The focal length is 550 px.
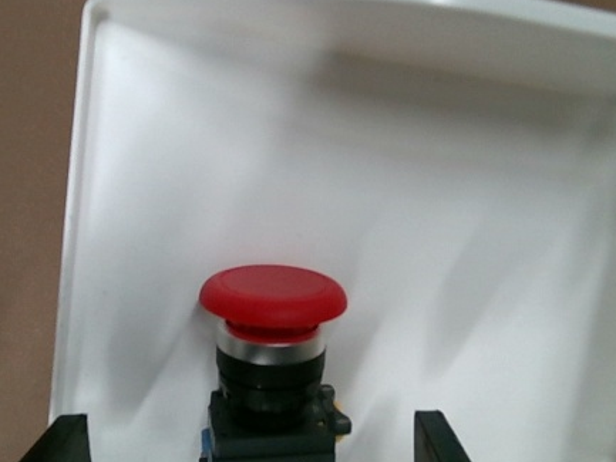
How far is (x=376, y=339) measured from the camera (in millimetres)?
187

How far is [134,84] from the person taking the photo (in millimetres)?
146

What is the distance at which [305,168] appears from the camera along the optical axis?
0.168 m

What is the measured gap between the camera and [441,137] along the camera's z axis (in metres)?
0.172

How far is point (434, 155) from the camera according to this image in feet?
0.568

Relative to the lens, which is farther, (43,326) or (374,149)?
(43,326)

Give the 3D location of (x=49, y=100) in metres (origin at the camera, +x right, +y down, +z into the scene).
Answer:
(-0.135, -0.068, 0.279)

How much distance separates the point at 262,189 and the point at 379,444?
9.9 centimetres

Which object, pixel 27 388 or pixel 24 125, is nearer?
pixel 24 125

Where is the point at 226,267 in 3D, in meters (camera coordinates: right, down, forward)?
(-0.025, 0.011, 0.170)

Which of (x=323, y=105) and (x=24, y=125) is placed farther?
(x=24, y=125)

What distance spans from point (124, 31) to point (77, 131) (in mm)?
29

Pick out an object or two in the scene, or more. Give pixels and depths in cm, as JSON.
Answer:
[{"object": "red button", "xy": [272, 410], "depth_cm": 15.2}, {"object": "open drawer", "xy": [114, 189], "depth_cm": 15.1}]

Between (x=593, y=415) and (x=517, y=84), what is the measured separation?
0.384ft

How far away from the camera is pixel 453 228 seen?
0.180 meters

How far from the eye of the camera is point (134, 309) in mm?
162

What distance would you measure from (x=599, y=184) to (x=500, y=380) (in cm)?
7.4

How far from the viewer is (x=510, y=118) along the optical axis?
0.571 ft
